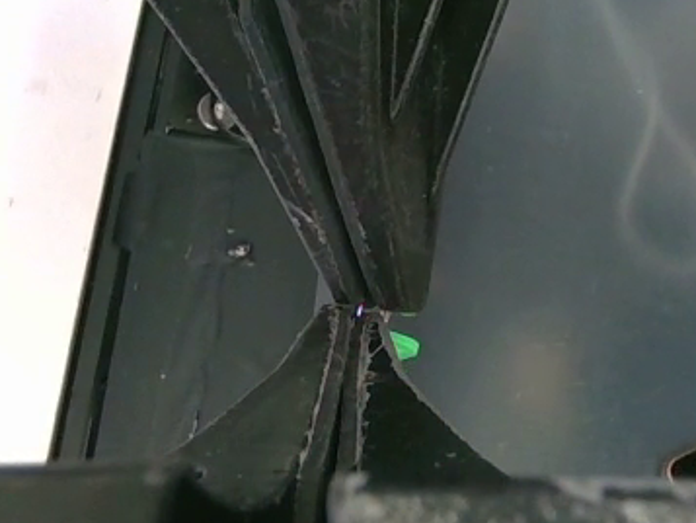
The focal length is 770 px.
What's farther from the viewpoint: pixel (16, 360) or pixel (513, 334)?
pixel (513, 334)
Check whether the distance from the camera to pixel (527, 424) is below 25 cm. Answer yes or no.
No
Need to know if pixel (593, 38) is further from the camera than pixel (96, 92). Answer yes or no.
Yes
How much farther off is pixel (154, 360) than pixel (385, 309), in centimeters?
37.7
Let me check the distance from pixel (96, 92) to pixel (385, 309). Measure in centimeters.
47.1
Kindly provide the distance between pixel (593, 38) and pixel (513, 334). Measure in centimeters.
28.4
